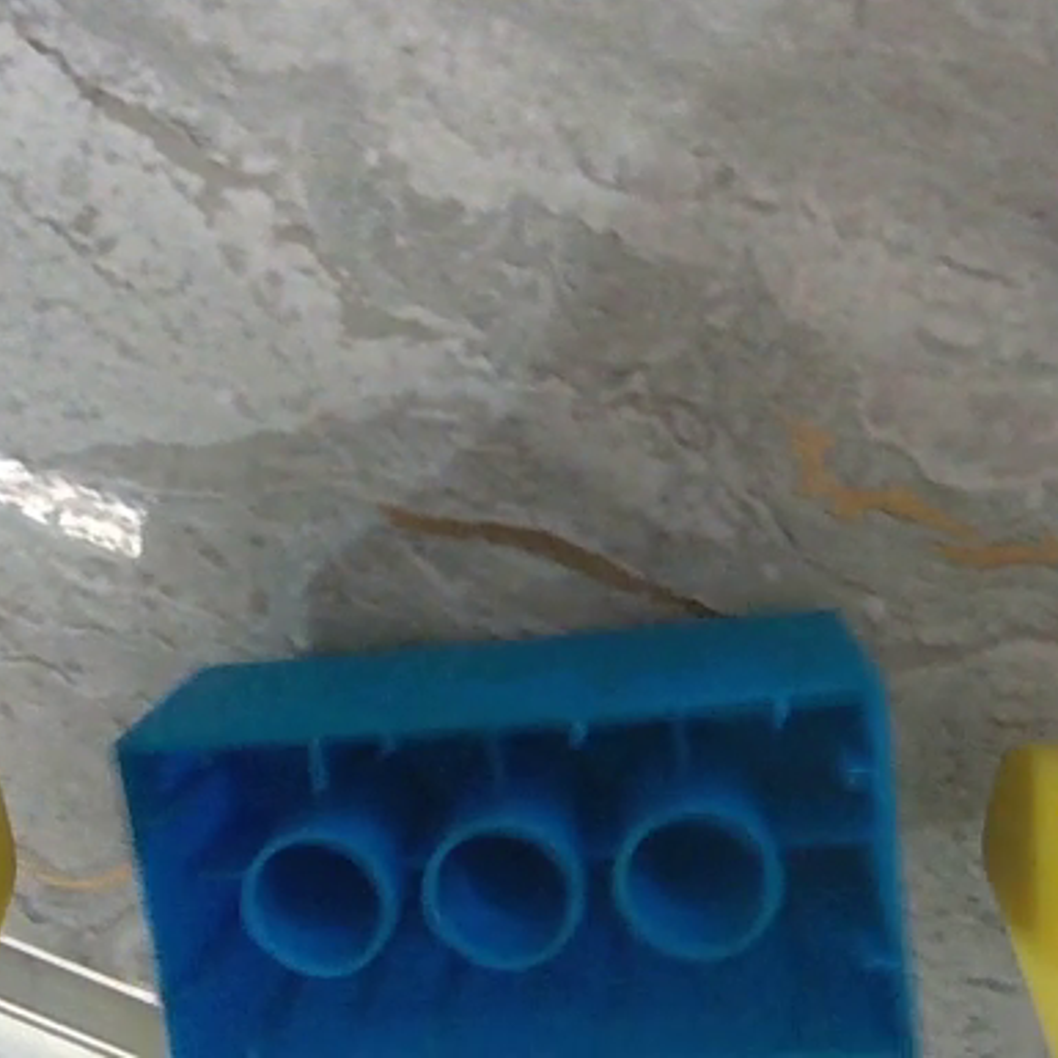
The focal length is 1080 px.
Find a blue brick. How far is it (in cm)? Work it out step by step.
Position in the image: (589, 845)
Opposite edges: (143, 890), (893, 831)
Apparent span = sqrt((893 - 143)^2 + (890 - 831)^2) = 752 px
Physical span: about 6.3 cm
Distance from the camera = focal length * physical span / apparent span = 1080 * 6.3 / 752 = 9.0 cm
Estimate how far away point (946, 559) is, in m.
0.103
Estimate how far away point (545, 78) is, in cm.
10.2
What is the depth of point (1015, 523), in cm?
10.2
